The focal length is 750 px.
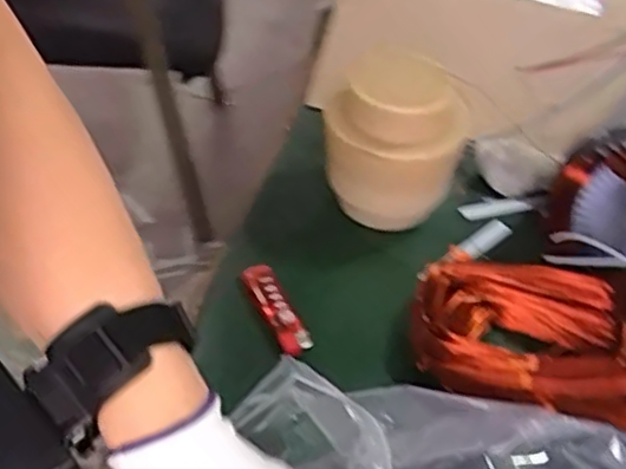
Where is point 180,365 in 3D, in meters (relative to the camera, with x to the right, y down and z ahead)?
(-0.057, 0.059, 0.349)

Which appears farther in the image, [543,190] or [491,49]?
[491,49]

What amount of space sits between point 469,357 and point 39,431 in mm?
292

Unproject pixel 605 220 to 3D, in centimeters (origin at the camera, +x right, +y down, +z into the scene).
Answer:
(24.9, -1.2, 61.1)

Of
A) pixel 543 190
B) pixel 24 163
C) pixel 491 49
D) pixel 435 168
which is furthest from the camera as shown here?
pixel 491 49

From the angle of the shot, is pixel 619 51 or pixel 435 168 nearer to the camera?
pixel 435 168

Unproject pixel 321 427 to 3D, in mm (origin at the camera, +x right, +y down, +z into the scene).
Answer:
(7, 119, 466)

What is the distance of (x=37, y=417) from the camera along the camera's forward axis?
34.2cm

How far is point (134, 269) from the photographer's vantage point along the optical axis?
35.3 cm

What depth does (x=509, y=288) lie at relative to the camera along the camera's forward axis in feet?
1.922

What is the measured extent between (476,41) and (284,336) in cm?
54.7

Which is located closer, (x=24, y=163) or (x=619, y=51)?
(x=24, y=163)

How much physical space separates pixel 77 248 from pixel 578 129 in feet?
2.071

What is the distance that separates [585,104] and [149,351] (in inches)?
25.39

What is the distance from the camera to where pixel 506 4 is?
1.023 metres

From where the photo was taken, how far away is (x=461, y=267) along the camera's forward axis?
583mm

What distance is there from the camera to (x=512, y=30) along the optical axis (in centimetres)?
94.6

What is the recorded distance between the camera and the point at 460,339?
0.530 metres

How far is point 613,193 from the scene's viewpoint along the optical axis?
59.1 cm

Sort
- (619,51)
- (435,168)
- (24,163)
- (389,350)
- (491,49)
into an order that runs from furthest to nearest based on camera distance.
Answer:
1. (491,49)
2. (619,51)
3. (435,168)
4. (389,350)
5. (24,163)

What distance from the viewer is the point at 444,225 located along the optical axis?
68.0 centimetres

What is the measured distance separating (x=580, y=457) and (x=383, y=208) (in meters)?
0.289

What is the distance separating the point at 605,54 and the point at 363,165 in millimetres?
375
